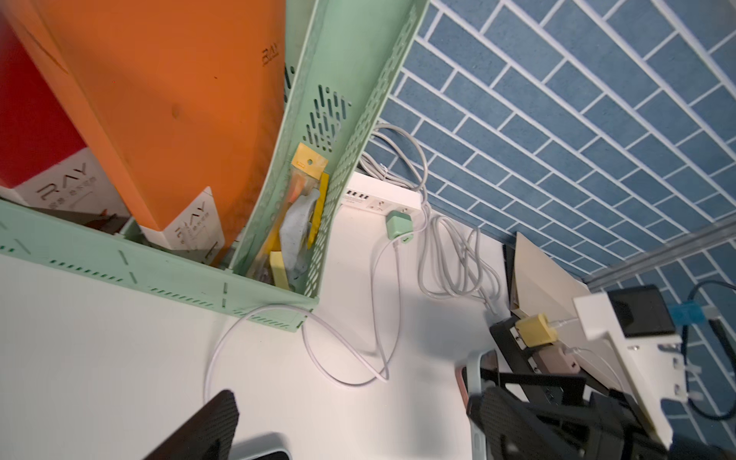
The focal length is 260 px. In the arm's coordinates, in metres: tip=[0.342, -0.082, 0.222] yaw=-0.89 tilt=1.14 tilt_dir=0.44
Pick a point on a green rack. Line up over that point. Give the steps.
Green rack: at (358, 35)
Where the gripper would land: (260, 421)
Error right in the picture ≈ 0.004 m
Error up in the picture ≈ 0.344 m
Picture right, in the arm's axes = (cos(yaw), sin(yaw)) = (cos(-0.89), sin(-0.89)) = (0.629, -0.777)
Picture up, in the arm's axes = (-sin(yaw), cos(yaw)) = (0.777, 0.629)
Move = error right × picture right + error up × picture up = 0.004 × (0.629, -0.777) + 0.344 × (0.777, 0.629) = (0.270, 0.213) m
Target = tip + move = (0.342, -0.082) + (0.270, 0.213) = (0.612, 0.131) m
Distance to move = √(0.270² + 0.213²) = 0.344 m
Lined up to begin with (within 0.02 m)? 0.344 ≥ 0.02, so no
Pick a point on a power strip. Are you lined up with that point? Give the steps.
Power strip: at (372, 195)
Where the gripper would land: (260, 421)
Error right in the picture ≈ 0.109 m
Error up in the picture ≈ 0.293 m
Picture right, in the arm's axes = (cos(yaw), sin(yaw)) = (cos(-0.89), sin(-0.89)) = (0.629, -0.777)
Picture up, in the arm's axes = (-sin(yaw), cos(yaw)) = (0.777, 0.629)
Move = error right × picture right + error up × picture up = 0.109 × (0.629, -0.777) + 0.293 × (0.777, 0.629) = (0.296, 0.100) m
Target = tip + move = (0.342, -0.082) + (0.296, 0.100) = (0.638, 0.018) m
Distance to move = √(0.296² + 0.100²) = 0.312 m
Lined up (within 0.02 m)? 0.312 ≥ 0.02, so no
